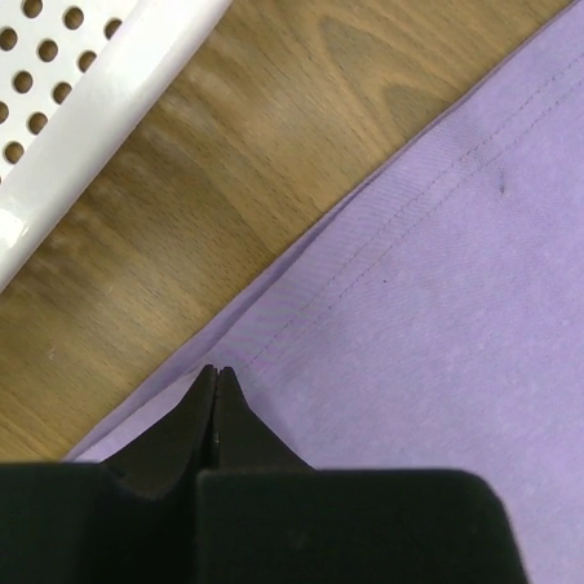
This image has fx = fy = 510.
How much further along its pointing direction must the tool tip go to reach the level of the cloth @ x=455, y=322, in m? about 0.026m
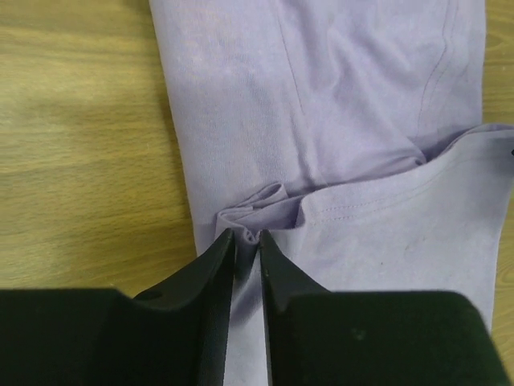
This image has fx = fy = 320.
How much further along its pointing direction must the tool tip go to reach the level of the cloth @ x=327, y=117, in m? about 0.068m
